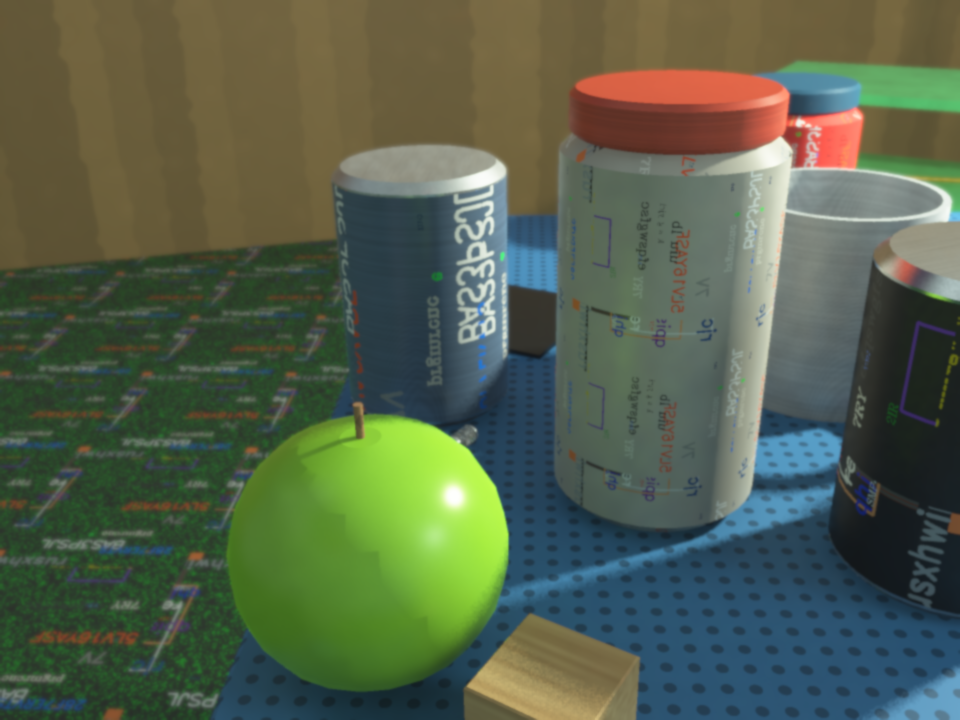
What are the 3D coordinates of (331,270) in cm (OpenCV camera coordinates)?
(-50.6, -30.5, 319.5)

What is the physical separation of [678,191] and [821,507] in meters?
0.145

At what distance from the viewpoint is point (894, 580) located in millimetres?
297

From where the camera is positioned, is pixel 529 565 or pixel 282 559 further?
pixel 529 565

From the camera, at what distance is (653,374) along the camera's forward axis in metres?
0.307

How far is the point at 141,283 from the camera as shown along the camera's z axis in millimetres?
3120

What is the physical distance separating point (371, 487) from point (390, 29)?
3239 mm

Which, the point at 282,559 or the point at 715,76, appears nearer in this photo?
the point at 282,559

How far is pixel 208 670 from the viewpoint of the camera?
1.501 metres

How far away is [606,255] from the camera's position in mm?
298

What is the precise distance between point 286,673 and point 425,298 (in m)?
0.161

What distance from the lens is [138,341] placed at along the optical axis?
2.688 metres

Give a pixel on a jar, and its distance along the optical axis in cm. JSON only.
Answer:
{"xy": [666, 291], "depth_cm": 29.4}

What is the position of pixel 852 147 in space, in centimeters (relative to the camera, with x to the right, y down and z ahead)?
(22.8, -13.0, 57.4)

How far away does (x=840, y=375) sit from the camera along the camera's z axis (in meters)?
0.401

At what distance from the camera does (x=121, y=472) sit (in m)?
2.048

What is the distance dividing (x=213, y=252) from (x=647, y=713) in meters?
3.328

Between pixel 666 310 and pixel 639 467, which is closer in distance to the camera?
pixel 666 310
